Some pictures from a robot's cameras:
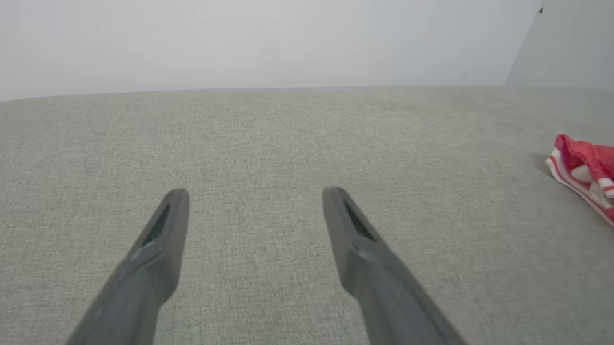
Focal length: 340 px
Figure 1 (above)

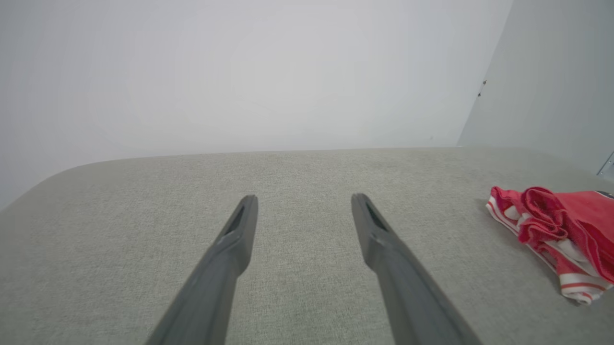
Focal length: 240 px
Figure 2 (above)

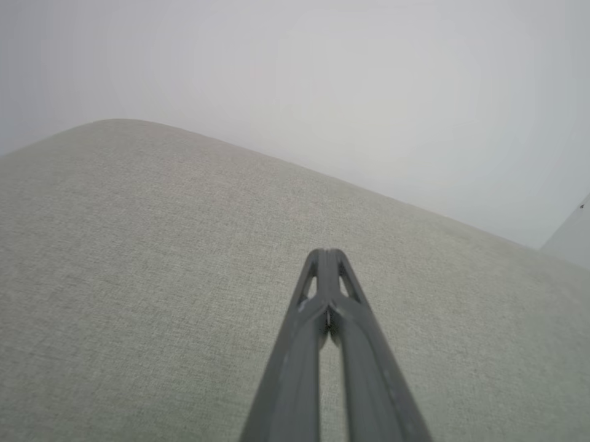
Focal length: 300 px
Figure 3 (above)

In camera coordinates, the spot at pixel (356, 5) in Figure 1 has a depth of 62.6 cm.
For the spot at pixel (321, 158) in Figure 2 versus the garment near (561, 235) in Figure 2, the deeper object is the spot at pixel (321, 158) in Figure 2.
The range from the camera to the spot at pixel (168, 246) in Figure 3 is 28.4 cm.
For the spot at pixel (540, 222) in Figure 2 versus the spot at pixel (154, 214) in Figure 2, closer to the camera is the spot at pixel (540, 222) in Figure 2.
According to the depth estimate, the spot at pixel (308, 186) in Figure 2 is 34.8 cm from the camera.
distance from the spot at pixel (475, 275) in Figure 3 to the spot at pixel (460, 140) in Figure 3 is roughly 41.6 cm
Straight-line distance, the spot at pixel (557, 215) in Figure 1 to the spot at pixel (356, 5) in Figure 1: 48.6 cm.
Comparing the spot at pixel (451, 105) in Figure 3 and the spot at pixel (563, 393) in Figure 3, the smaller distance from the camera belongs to the spot at pixel (563, 393) in Figure 3.
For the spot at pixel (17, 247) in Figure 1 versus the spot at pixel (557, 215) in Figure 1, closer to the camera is the spot at pixel (17, 247) in Figure 1.
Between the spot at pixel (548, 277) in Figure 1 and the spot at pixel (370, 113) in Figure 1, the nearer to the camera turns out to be the spot at pixel (548, 277) in Figure 1.
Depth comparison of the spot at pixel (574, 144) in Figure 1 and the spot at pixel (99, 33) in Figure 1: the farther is the spot at pixel (99, 33) in Figure 1.
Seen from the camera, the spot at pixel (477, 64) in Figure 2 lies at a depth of 68.6 cm.
